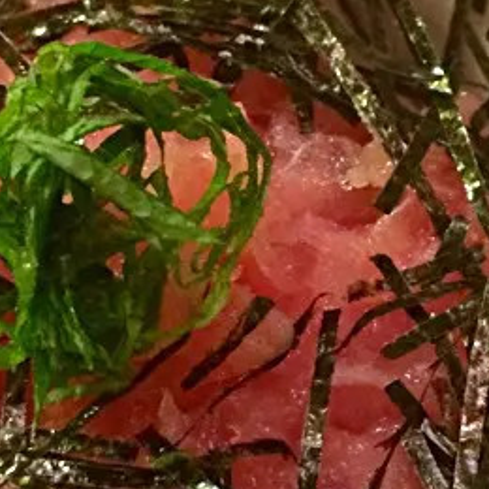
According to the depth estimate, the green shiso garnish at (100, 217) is 23.0 cm from the camera.
